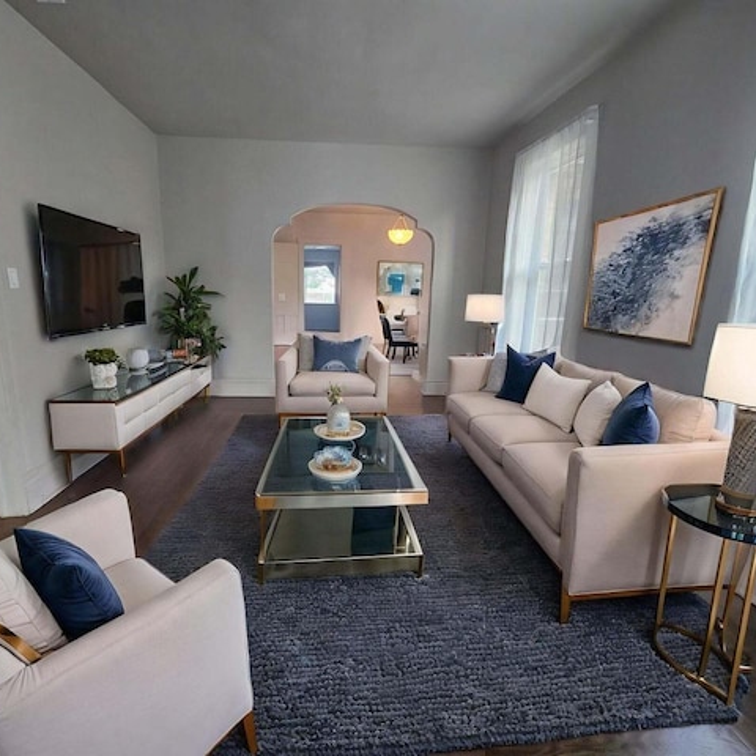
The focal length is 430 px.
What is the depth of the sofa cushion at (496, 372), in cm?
361.4
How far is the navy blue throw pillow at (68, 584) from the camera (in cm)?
100.5
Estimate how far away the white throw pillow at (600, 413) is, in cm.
238.3
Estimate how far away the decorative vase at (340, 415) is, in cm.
275.0
